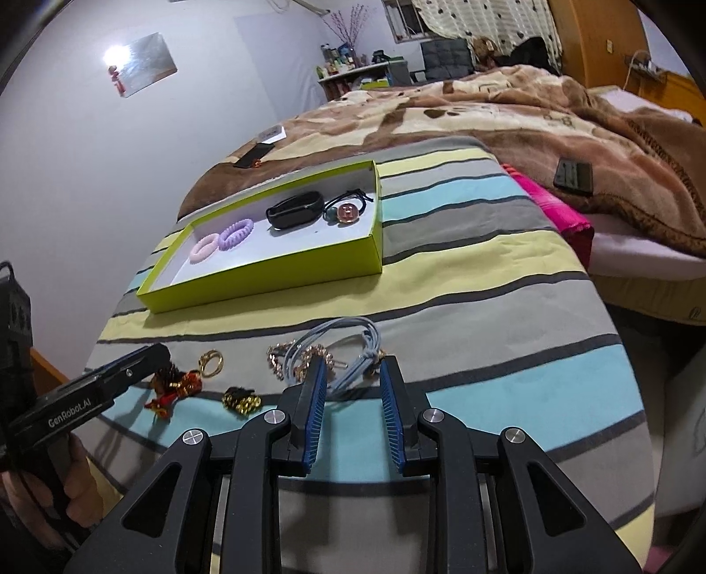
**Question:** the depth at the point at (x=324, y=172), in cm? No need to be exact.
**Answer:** I'd say 29 cm.

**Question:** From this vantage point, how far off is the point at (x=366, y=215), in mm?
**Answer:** I'd say 250 mm.

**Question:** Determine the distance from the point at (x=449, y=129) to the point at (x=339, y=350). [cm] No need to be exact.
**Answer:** I'd say 66 cm.

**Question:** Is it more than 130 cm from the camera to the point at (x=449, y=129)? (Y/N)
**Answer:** N.

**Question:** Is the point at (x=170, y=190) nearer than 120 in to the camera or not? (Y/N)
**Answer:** Y.

